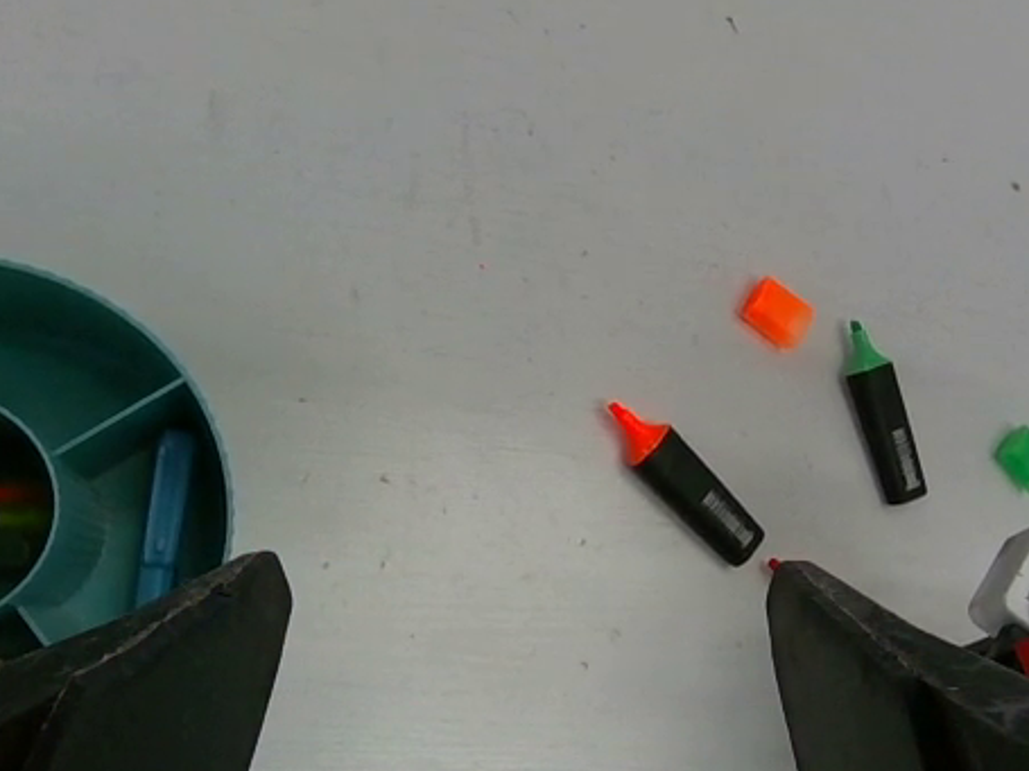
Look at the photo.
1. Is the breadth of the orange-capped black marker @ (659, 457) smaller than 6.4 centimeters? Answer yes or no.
Yes.
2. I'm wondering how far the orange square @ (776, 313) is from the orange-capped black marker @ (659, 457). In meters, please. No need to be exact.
I get 0.10 meters.
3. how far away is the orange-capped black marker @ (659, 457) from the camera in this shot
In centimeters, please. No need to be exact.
The orange-capped black marker @ (659, 457) sits about 41 centimeters away.
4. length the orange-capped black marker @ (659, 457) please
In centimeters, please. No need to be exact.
That's around 10 centimeters.
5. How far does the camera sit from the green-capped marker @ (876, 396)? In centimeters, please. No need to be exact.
Looks like 46 centimeters.
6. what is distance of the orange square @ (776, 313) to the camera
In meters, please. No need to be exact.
0.45 meters or so.
